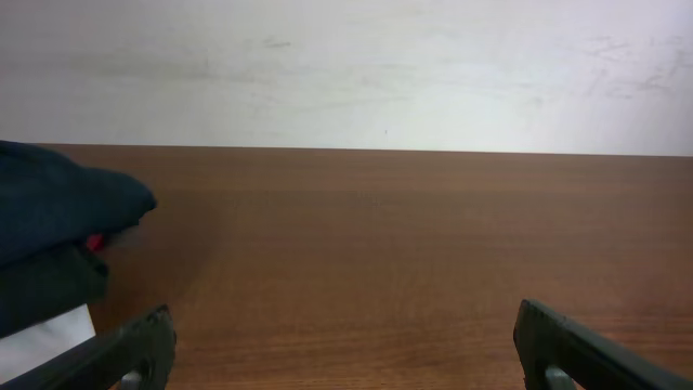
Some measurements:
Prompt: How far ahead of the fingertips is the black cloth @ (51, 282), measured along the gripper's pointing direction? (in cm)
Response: 10.6

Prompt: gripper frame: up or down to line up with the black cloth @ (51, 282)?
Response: down

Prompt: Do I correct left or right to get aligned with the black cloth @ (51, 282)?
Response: left

